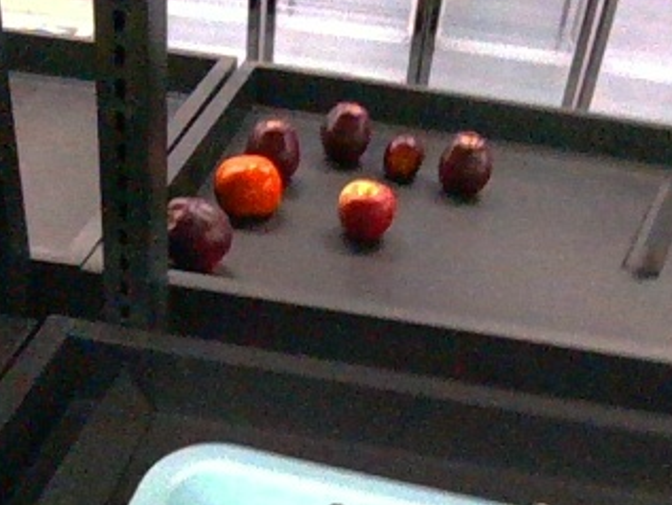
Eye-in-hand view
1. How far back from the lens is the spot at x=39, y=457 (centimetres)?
around 66.3 cm
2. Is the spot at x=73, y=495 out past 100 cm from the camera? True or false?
false
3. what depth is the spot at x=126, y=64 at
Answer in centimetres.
around 63.3 cm
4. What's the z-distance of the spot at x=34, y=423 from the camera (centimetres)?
around 66.3 cm
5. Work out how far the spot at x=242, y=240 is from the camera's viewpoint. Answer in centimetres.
around 106.8 cm
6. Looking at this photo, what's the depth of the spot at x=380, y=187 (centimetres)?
around 110.3 cm
